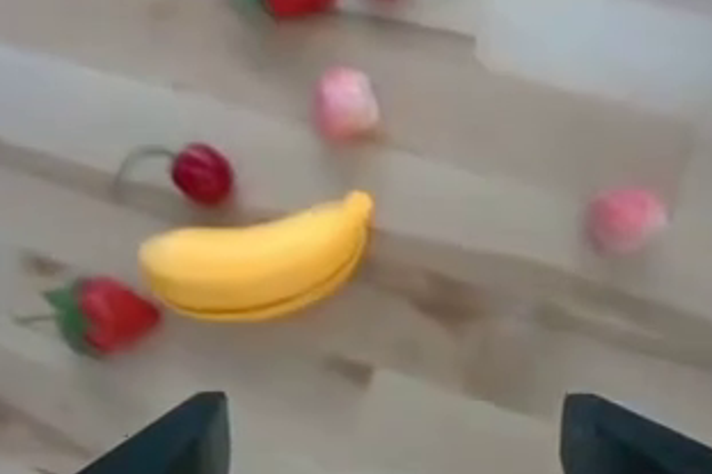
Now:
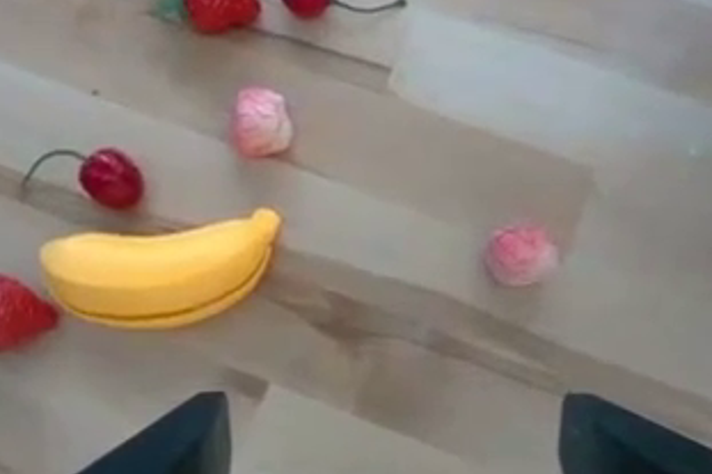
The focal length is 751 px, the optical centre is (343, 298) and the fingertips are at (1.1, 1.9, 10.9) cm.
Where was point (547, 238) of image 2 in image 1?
[651, 200]
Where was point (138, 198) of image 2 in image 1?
[229, 190]
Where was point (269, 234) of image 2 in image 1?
[362, 217]
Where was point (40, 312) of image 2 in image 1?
[141, 311]
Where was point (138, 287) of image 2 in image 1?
[235, 279]
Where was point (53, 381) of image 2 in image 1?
[159, 378]
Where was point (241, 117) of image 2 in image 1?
[327, 100]
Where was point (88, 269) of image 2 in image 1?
[185, 264]
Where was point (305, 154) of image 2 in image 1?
[394, 133]
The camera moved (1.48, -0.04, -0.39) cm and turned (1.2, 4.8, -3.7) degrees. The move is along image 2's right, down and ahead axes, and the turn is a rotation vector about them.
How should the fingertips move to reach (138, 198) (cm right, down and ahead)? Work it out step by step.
Same point in image 1: (229, 190)
Lens distortion: small
Without the rotation = (229, 190) rotated by (-1.2, -4.8, 3.7) degrees = (171, 195)
Disparity in x = 171 - 138 = 33 px
Pixels from centre = 171 - 343 = -172 px
Depth = (focal length · move right - pixels from centre · move ahead) / disparity = (751 · 1.48 - (-172) · (-0.39)) / 33 = (1111.48 - 67.08) / 33 = 1044.4 / 33 = 31.6 cm
Right of the camera = (x - centre x) · depth / focal length = (138 - 343) · 31.6 / 751 = -8.6 cm
Down from the camera = (y - centre y) · depth / focal length = (198 - 298) · 31.6 / 751 = -4.2 cm
Offset = (right, down, depth) - fingertips = (-8.6, -4.2, 31.6) - (1.1, 1.9, 10.9) = (-9.7, -6.1, 20.7) cm
Between the fingers? no
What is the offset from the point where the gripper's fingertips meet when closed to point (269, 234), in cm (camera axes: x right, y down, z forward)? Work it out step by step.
Same point in image 1: (362, 217)
Lens distortion: small
Without the rotation = (362, 217) rotated by (-1.2, -4.8, 3.7) degrees = (304, 232)
Disparity in x = 304 - 269 = 35 px
Pixels from centre = 304 - 343 = -39 px
Depth = (focal length · move right - pixels from centre · move ahead) / disparity = (751 · 1.48 - (-39) · (-0.39)) / 35 = (1111.48 - 15.21) / 35 = 1096.27 / 35 = 31.3 cm
Right of the camera = (x - centre x) · depth / focal length = (269 - 343) · 31.3 / 751 = -3.1 cm
Down from the camera = (y - centre y) · depth / focal length = (234 - 298) · 31.3 / 751 = -2.7 cm
Offset = (right, down, depth) - fingertips = (-3.1, -2.7, 31.3) - (1.1, 1.9, 10.9) = (-4.2, -4.6, 20.4) cm
Between the fingers? no
